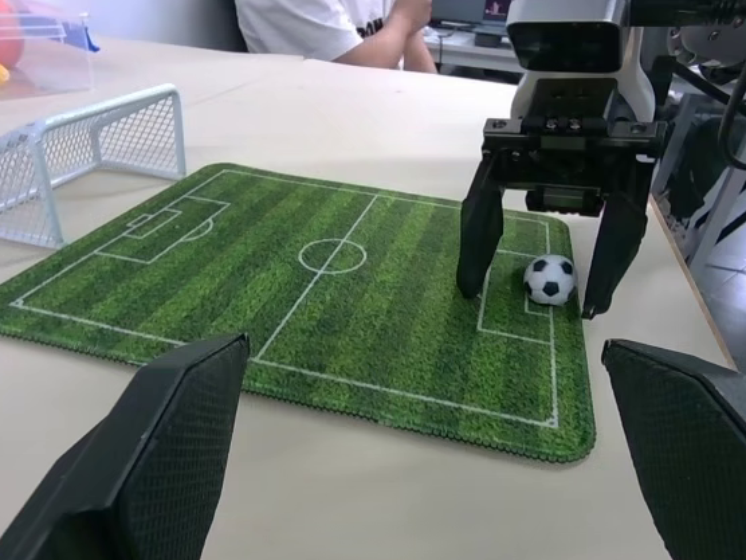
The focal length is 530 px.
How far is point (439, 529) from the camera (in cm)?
14.1
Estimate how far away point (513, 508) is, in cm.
14.8
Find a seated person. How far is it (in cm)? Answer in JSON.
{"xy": [337, 24], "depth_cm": 112.5}
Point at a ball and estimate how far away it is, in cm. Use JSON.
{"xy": [548, 278], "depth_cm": 23.4}
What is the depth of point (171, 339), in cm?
19.9
